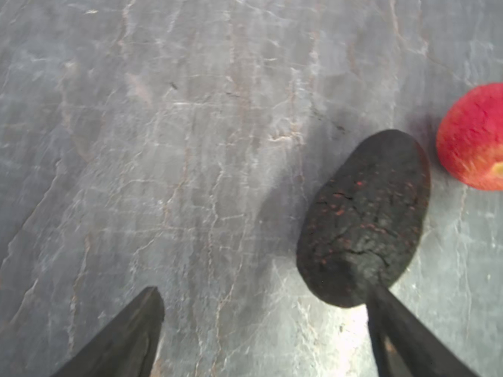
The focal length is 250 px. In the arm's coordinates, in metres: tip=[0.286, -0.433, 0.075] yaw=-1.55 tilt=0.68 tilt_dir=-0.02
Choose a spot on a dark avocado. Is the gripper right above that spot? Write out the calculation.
Dark avocado: pixel (361, 232)
Where the gripper would land: (253, 271)
Gap right in the picture ≈ 0.045 m
Gap up in the picture ≈ 0.023 m
Picture right, in the arm's axes = (cos(yaw), sin(yaw)) = (cos(-1.55), sin(-1.55)) = (0.021, -1.000)
Picture up, in the arm's axes = (-sin(yaw), cos(yaw)) = (1.000, 0.021)
Move = gap right × picture right + gap up × picture up = 0.045 × (0.021, -1.000) + 0.023 × (1.000, 0.021) = (0.024, -0.045) m
Goal = tip + move = (0.286, -0.433) + (0.024, -0.045) = (0.310, -0.478) m
Length of the move = √(0.024² + (-0.045)²) = 0.051 m
Lined up (within 0.02 m)? 0.051 ≥ 0.02, so no
